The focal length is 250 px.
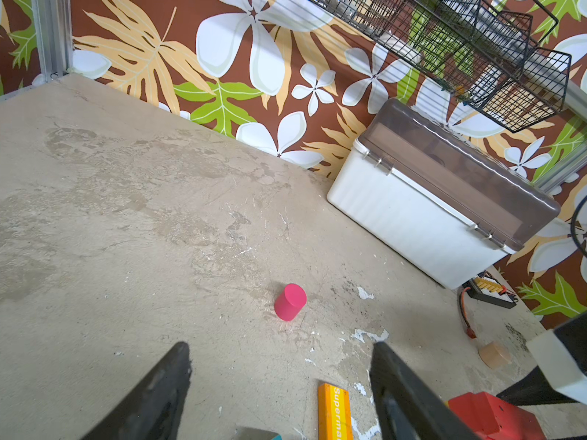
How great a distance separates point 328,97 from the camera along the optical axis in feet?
1.839

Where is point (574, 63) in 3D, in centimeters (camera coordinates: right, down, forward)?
(59.4, -31.2, 55.3)

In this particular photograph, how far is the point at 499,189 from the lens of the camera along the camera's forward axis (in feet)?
1.374

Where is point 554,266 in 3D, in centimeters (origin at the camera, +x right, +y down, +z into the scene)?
(68.8, 11.4, 69.3)

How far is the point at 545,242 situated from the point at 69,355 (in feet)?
3.359

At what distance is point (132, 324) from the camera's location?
0.219 meters

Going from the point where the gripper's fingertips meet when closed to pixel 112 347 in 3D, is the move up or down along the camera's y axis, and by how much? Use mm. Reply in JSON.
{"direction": "down", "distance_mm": 51}

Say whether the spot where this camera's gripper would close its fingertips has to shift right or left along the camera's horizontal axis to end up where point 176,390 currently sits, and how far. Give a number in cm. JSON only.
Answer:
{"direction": "left", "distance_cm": 3.3}

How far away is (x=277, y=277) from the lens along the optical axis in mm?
338

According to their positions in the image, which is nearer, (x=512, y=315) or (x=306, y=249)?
(x=306, y=249)

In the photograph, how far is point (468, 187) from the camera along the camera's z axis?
1.433 feet

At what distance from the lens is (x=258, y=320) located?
0.926 ft

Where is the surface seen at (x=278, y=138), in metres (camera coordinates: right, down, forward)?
(-0.040, -0.188, 0.608)

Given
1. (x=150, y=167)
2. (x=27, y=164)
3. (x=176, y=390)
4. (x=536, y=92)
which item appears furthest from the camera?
(x=536, y=92)

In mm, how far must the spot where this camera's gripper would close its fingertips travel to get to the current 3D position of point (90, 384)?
184

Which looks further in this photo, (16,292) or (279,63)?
(279,63)

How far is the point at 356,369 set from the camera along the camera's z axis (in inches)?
11.81

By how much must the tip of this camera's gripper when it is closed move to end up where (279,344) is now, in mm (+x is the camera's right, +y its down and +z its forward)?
(-11, 79, 180)

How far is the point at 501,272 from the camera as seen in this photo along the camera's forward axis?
79.6 centimetres

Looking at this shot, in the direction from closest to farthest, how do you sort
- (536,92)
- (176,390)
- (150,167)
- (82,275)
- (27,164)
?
(176,390) < (82,275) < (27,164) < (150,167) < (536,92)

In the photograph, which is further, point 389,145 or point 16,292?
point 389,145

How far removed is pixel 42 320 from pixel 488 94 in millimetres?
805

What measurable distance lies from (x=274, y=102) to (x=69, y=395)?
0.546 meters

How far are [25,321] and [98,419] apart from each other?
0.094 metres

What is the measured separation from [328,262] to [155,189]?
0.283 meters

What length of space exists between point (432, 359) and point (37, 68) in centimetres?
82.1

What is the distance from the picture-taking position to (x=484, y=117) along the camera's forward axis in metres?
0.624
